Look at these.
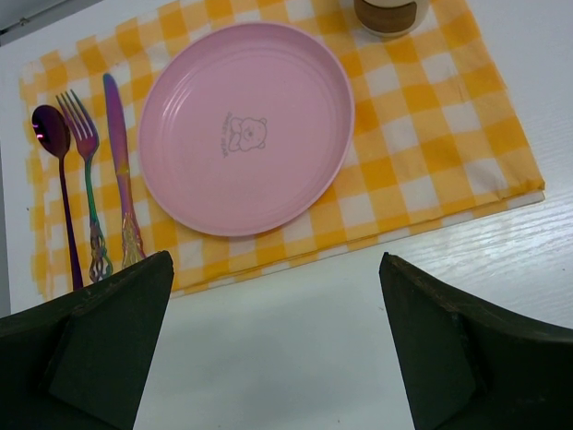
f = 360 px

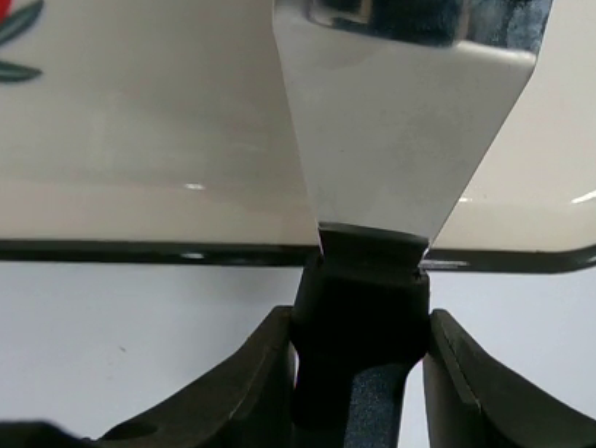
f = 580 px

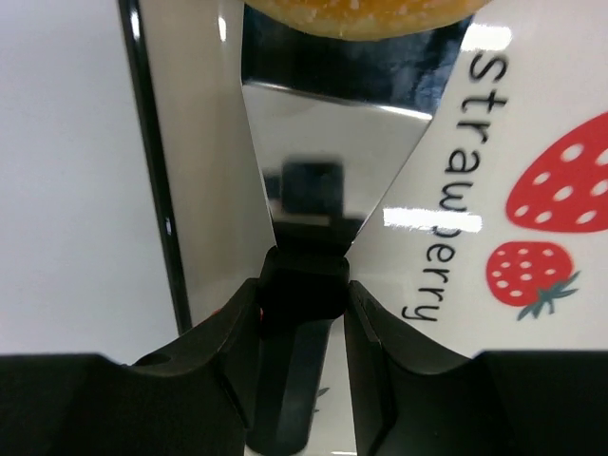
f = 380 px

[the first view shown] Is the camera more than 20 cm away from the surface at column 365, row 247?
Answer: yes
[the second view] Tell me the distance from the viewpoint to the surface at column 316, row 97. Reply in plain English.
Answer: 11.5 cm from the camera.
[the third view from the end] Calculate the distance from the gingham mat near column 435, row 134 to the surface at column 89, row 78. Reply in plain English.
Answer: That's roughly 36.3 cm.
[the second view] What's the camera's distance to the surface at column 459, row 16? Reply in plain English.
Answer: 9.8 cm.
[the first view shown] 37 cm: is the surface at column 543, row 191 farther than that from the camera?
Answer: no
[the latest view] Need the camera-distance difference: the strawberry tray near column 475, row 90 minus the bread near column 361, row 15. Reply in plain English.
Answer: About 3.2 cm.
